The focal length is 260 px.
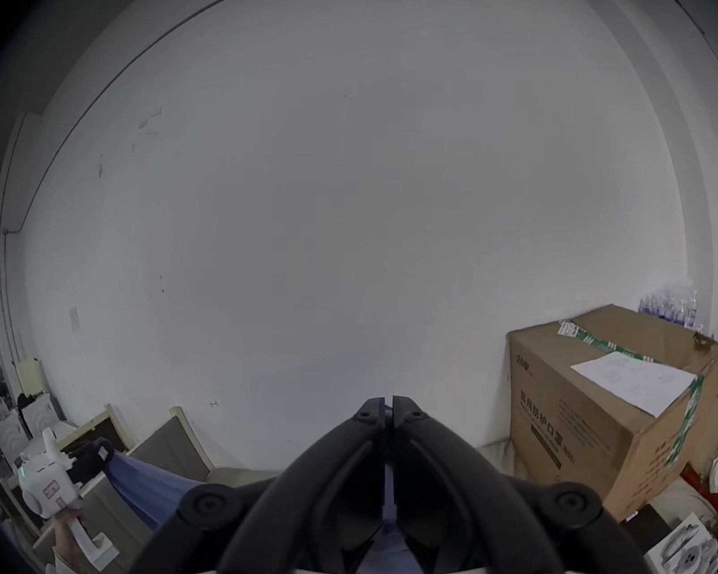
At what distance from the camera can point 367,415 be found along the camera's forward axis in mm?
90

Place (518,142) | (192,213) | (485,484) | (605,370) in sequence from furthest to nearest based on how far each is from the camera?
(192,213)
(518,142)
(605,370)
(485,484)

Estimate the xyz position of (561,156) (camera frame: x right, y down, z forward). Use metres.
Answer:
(0.738, -0.504, 0.669)

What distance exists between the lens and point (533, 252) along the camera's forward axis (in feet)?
2.427

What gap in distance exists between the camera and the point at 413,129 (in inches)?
28.92

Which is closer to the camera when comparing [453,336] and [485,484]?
[485,484]

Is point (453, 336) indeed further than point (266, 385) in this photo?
No

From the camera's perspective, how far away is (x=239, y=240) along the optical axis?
85.3 centimetres

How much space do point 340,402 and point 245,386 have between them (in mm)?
397

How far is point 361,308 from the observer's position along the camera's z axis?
32.85 inches

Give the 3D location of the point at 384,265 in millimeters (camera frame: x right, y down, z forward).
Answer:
(81, -69, 807)

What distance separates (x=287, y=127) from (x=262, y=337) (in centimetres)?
76.0

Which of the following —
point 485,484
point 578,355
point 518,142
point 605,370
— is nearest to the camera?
point 485,484

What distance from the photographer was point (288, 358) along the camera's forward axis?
88.9cm

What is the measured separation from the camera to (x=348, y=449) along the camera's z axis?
7.0 cm

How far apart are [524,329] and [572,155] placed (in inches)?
28.14

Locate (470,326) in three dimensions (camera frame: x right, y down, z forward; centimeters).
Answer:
(37.8, 13.4, 80.3)

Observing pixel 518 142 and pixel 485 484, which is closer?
pixel 485 484

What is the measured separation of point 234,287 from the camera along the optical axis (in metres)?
0.877

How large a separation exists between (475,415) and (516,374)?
236 millimetres

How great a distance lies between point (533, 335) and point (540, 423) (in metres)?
0.306

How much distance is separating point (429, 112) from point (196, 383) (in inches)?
56.33

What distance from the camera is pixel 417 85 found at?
0.707m
